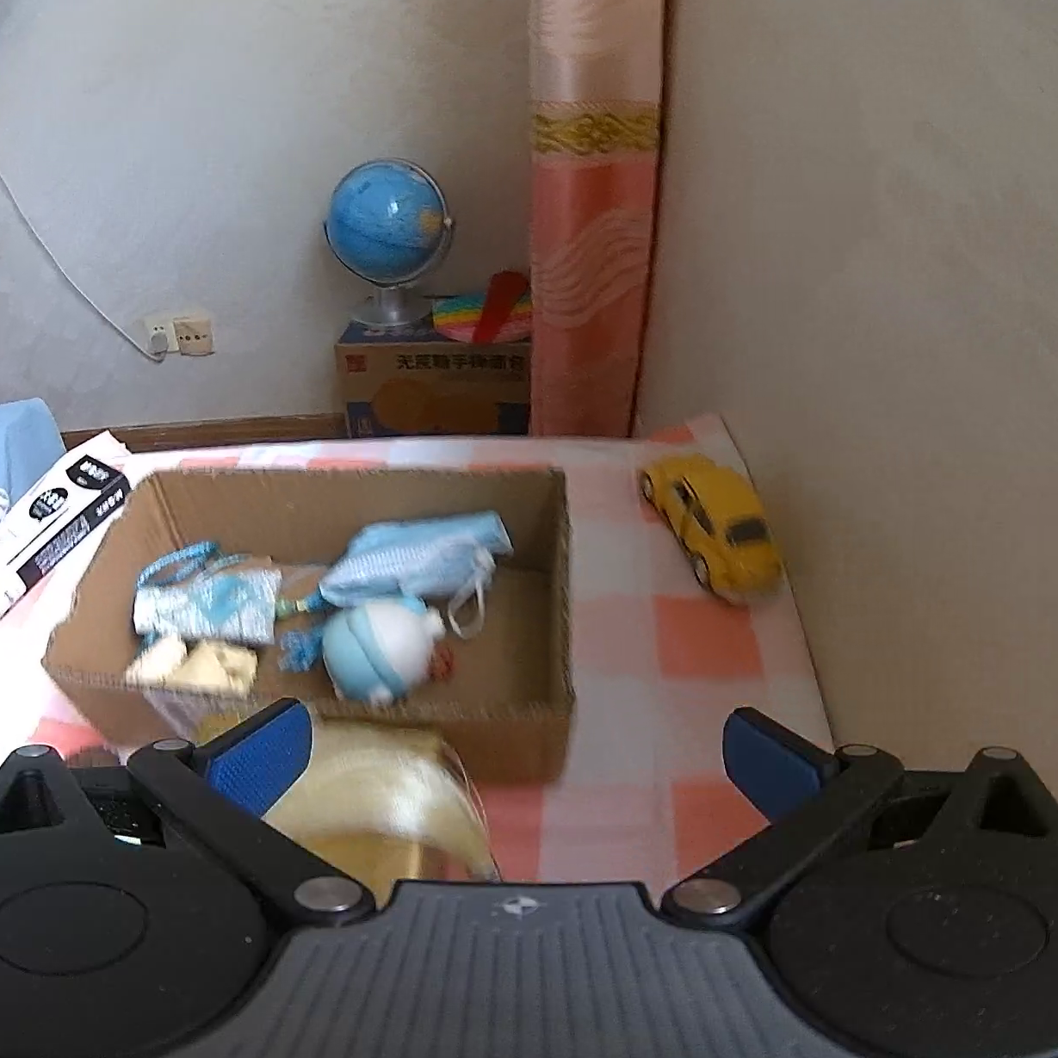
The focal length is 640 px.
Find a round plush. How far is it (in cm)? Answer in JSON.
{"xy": [378, 649], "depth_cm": 26.0}
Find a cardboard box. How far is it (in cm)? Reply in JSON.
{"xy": [559, 649], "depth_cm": 24.2}
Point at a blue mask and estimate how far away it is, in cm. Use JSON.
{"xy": [420, 556], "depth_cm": 29.4}
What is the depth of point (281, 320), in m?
1.169
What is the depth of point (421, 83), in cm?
85.9
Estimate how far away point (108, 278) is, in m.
1.061
